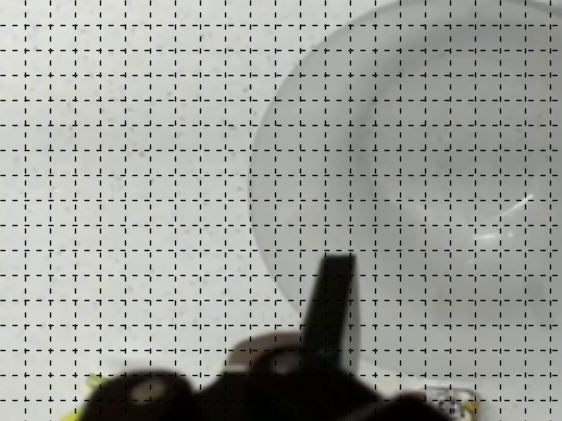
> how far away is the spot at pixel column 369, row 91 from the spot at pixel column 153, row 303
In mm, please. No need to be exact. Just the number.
203
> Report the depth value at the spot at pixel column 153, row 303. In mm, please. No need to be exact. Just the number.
513
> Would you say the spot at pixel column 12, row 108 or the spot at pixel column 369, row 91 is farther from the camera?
spot at pixel column 12, row 108
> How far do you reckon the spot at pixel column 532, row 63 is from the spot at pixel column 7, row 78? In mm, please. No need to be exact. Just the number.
290
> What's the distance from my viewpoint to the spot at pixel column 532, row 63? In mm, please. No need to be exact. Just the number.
394
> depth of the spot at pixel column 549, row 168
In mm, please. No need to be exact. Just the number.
426
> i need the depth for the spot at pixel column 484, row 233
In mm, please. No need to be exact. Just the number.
453
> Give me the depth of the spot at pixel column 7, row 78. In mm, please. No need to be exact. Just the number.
467
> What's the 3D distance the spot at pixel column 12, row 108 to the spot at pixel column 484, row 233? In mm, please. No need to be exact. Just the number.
280
